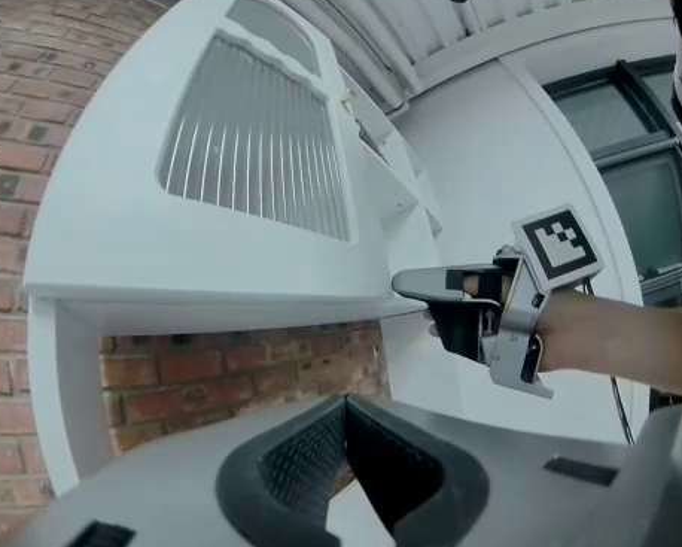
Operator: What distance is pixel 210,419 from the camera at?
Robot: Roughly 32.7 centimetres.
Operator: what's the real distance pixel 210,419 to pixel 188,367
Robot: Roughly 10.6 centimetres.
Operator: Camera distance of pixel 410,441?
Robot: Roughly 6.0 centimetres.
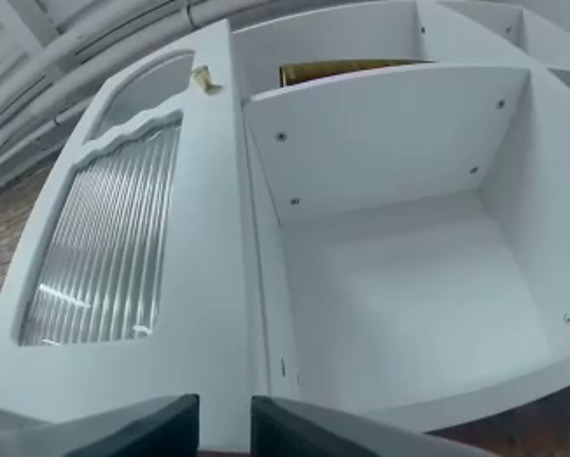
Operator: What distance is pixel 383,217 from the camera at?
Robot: Roughly 46.7 centimetres.
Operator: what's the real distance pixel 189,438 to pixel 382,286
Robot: Roughly 37.5 centimetres.
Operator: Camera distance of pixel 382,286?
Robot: Roughly 40.3 centimetres.
